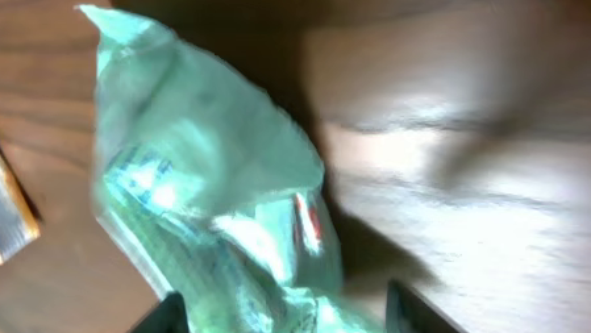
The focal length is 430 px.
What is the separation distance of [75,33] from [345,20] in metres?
0.088

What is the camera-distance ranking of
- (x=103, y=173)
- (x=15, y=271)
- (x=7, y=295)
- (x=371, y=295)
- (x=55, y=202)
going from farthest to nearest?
1. (x=7, y=295)
2. (x=15, y=271)
3. (x=55, y=202)
4. (x=371, y=295)
5. (x=103, y=173)

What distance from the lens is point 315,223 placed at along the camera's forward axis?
0.354 feet

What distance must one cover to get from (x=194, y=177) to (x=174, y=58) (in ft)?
0.092

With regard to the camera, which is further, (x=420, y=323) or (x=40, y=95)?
(x=40, y=95)

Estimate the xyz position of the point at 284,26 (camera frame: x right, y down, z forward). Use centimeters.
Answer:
(-0.2, -3.1, 9.5)

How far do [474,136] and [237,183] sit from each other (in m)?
0.051

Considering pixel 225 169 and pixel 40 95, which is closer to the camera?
pixel 225 169

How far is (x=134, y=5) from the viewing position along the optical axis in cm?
11.1

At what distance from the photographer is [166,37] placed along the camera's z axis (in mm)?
99

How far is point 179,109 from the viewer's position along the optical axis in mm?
91

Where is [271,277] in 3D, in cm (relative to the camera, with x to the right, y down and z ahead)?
(-0.6, 2.8, 10.8)

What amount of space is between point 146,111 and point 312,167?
41 mm

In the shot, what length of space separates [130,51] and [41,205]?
0.159m

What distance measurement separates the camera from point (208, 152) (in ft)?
0.300

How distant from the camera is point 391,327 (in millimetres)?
85

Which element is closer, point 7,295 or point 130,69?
point 130,69

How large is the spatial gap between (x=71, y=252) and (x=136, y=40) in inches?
7.01

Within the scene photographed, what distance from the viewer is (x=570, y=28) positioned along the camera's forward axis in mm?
73

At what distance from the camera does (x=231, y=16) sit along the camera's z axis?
0.327ft

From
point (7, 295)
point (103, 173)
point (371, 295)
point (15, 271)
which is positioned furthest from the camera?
point (7, 295)

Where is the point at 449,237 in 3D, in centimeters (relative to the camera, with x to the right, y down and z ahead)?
(3.9, 1.8, 10.9)

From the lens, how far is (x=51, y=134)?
0.552ft
